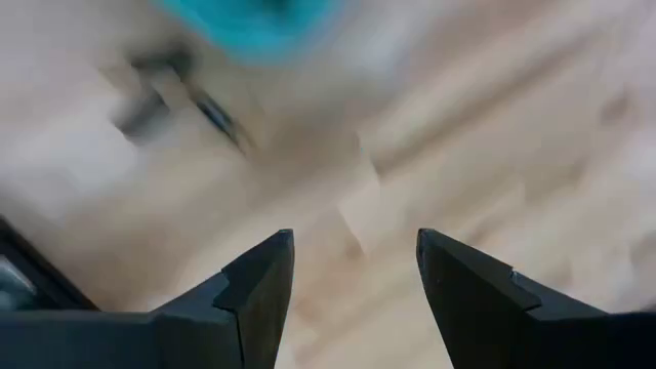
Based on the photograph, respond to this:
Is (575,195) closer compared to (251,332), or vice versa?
(251,332)

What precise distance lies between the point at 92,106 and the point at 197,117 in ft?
0.202

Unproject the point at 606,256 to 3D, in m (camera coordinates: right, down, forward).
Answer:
(0.303, 0.076, 0.361)

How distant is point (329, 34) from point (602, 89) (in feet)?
0.852

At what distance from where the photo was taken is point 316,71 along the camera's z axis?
0.234m

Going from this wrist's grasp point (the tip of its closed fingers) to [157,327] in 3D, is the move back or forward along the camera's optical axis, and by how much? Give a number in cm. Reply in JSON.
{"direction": "back", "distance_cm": 7.5}

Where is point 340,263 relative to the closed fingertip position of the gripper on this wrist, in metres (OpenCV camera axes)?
(-0.002, 0.045, 0.169)

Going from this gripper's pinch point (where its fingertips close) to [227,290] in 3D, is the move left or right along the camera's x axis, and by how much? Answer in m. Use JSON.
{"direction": "left", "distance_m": 0.030}

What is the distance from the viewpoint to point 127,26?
0.654 feet

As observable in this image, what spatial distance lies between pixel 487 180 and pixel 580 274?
178 millimetres

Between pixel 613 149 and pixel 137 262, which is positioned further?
pixel 613 149

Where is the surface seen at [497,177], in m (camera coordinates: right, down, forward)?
(0.149, -0.009, 0.295)

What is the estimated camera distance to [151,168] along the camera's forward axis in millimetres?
223

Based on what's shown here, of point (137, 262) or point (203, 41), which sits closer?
point (203, 41)

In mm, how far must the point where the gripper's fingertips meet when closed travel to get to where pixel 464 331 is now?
41

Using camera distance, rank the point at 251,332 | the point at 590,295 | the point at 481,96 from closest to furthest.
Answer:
1. the point at 251,332
2. the point at 481,96
3. the point at 590,295

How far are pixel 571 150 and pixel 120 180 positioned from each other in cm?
38.0

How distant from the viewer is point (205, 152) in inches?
9.02

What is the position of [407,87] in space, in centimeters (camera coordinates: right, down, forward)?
(5.9, -7.6, 25.3)

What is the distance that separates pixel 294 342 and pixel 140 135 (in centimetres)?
20.6

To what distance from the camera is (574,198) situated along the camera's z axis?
32.6 cm

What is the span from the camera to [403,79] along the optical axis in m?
0.251

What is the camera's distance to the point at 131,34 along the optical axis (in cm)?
20.1

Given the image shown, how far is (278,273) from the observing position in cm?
8.2

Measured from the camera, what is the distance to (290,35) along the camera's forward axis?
22.3 centimetres

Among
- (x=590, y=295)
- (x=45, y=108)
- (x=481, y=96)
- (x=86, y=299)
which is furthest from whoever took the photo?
(x=590, y=295)

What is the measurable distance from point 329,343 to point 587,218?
0.953ft
